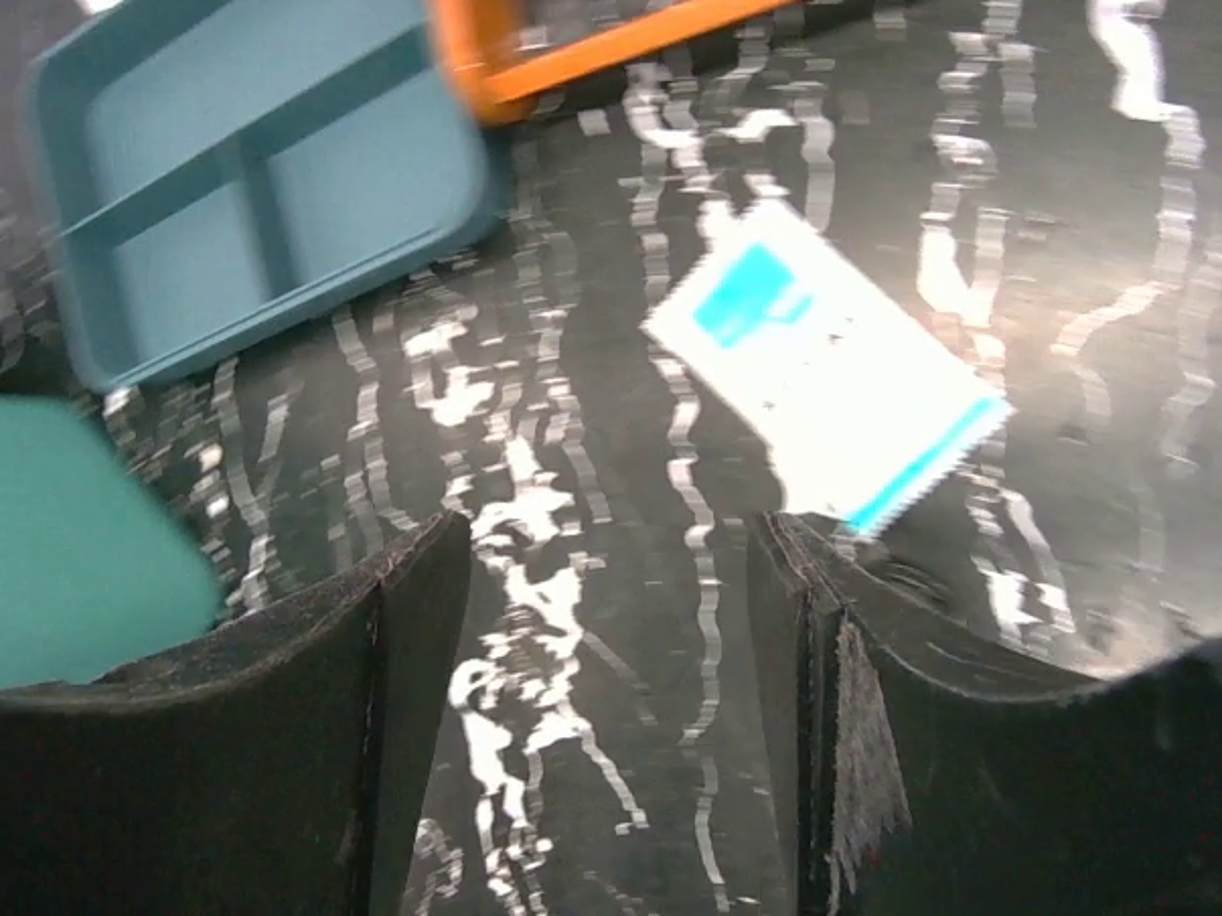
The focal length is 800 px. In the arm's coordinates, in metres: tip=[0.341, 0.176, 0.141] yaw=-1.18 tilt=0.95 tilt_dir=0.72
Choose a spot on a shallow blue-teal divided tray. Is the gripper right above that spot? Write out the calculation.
Shallow blue-teal divided tray: at (258, 150)
Where the gripper would land: (771, 488)
Error right in the image ≈ -0.210 m
Error up in the image ≈ 0.135 m
Image right, in the arm's axes = (cos(yaw), sin(yaw)) = (cos(-1.18), sin(-1.18)) = (0.381, -0.925)
Image up, in the arm's axes = (-sin(yaw), cos(yaw)) = (0.925, 0.381)
Move = error right · image right + error up · image up = -0.210 · (0.381, -0.925) + 0.135 · (0.925, 0.381) = (0.045, 0.246) m
New position = tip + move = (0.341, 0.176) + (0.045, 0.246) = (0.386, 0.422) m
Distance to move = √(0.045² + 0.246²) = 0.250 m
Lined up (within 0.02 m)? 0.250 ≥ 0.02, so no
